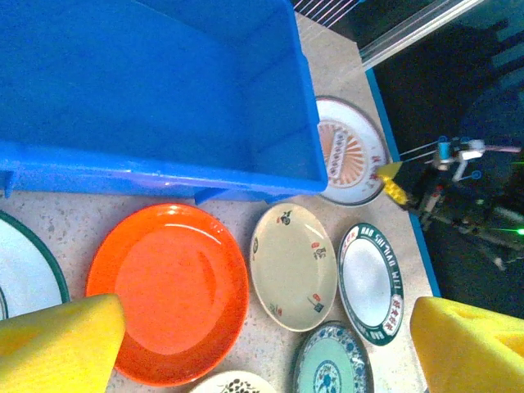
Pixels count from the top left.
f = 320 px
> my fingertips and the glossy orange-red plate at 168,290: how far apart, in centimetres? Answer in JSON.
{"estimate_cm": 21.3}
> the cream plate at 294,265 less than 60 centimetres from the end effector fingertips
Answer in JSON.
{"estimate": true}
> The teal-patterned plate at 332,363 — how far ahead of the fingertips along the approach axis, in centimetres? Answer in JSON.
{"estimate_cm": 19.2}
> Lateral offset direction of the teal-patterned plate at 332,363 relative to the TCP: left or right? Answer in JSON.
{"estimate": "right"}
